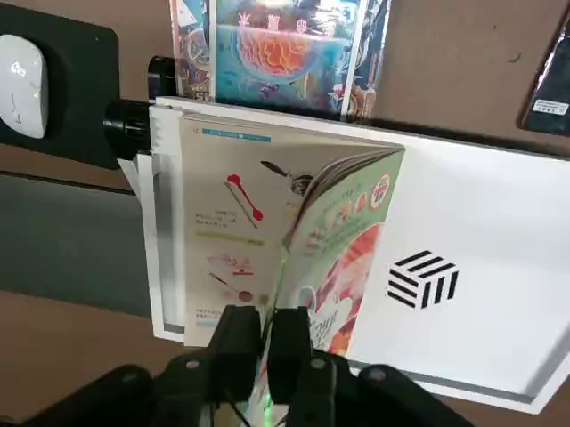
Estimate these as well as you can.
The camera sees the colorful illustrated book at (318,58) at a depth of 0.334 metres.
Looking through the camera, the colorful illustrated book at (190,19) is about 0.342 metres away.
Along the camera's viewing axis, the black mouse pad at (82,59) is 0.379 metres out.
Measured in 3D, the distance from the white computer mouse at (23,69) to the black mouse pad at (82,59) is 0.062 metres.
